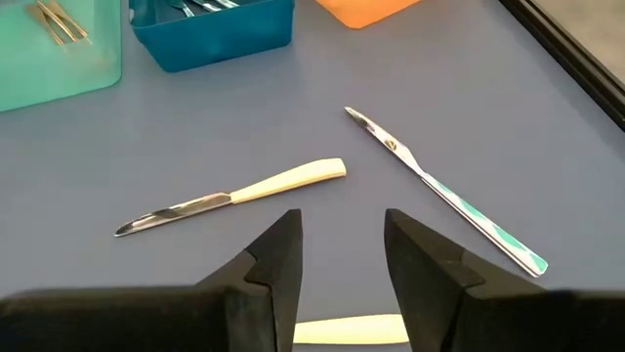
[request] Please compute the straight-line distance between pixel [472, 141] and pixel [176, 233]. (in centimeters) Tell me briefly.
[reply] The vector from pixel [472, 141] to pixel [176, 233] has a length of 30.0 cm.
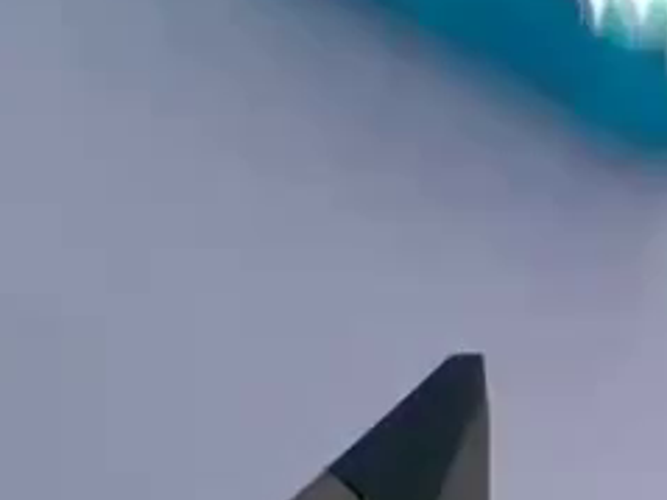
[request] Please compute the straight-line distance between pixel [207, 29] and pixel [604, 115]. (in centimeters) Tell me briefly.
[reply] The vector from pixel [207, 29] to pixel [604, 115] has a length of 10.6 cm.
